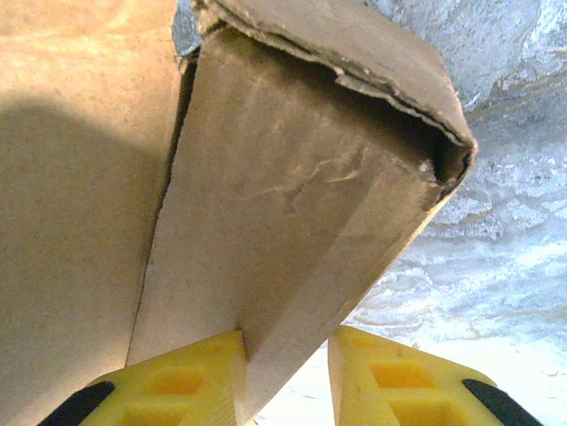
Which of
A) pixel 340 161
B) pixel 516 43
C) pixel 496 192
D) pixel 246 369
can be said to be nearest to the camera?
pixel 340 161

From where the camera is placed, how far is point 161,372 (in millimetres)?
71

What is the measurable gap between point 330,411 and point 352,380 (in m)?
0.331

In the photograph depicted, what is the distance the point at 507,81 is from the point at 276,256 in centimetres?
16.6

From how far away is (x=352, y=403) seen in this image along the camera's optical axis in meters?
0.065

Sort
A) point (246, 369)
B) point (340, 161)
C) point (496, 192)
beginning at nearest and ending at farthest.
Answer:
1. point (340, 161)
2. point (246, 369)
3. point (496, 192)

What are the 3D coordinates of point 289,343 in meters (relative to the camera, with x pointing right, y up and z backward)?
(0.001, -0.033, -0.088)

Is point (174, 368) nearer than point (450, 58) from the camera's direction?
Yes

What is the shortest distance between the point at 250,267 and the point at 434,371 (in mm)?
44

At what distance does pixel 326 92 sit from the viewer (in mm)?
61

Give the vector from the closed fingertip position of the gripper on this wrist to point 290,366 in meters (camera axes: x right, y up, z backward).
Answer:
(0.000, -0.008, -0.004)

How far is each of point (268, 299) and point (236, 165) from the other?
0.110ft

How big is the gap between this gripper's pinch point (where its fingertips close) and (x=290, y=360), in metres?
0.005

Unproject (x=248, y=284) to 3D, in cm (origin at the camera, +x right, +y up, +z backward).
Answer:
(-0.9, -1.7, -8.5)

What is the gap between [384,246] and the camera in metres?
0.065

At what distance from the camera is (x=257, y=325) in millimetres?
89

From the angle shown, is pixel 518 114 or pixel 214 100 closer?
pixel 214 100

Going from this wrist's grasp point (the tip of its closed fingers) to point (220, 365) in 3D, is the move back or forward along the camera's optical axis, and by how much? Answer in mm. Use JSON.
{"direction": "back", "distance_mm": 23}

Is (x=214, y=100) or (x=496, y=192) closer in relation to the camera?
(x=214, y=100)

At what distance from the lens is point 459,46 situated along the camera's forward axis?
0.174 metres

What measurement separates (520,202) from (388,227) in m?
0.172

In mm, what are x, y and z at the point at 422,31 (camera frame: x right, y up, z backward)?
(72, 95, -178)

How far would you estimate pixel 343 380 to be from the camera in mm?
72

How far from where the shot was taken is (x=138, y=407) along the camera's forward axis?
0.059 meters

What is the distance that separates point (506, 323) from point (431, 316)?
0.152 ft

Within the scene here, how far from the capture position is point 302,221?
70mm

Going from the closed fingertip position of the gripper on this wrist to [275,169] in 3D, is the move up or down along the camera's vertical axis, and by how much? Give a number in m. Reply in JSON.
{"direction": "up", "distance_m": 0.044}
